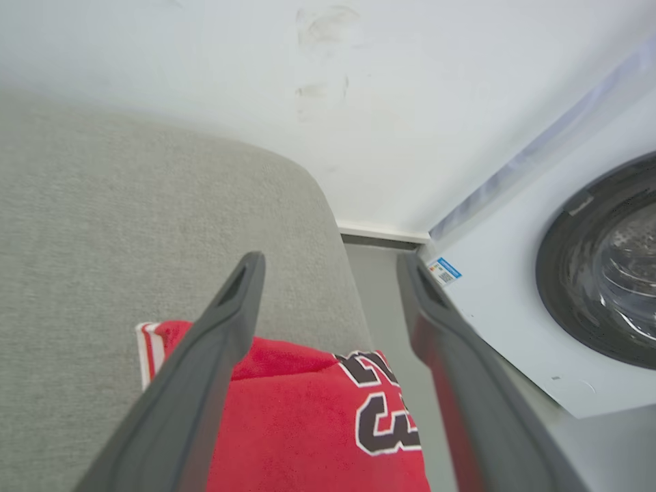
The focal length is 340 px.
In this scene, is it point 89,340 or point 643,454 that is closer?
point 89,340

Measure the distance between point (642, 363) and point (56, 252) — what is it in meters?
1.028

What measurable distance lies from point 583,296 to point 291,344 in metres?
0.691

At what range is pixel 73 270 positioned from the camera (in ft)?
0.705

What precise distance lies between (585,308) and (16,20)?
3.323 feet

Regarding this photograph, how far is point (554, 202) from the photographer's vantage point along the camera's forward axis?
0.619m

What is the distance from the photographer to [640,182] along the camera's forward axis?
511 millimetres

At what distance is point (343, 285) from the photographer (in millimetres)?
345

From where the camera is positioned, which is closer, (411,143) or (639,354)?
(411,143)

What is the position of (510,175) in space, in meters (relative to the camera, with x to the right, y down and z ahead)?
(0.394, -0.153, 0.720)

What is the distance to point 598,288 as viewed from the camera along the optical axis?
2.159 feet

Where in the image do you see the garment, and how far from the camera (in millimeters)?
(300, 417), 196 millimeters

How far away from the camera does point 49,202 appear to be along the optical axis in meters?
0.233

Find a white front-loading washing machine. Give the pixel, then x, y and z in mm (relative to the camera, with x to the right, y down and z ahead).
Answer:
(641, 260), at (577, 26, 600)

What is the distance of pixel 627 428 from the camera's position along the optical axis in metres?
1.077

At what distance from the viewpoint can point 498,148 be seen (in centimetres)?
69.7

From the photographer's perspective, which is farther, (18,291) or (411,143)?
(411,143)

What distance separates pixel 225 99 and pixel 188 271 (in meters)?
0.329

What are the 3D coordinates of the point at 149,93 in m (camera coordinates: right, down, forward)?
(-0.243, -0.209, 0.450)
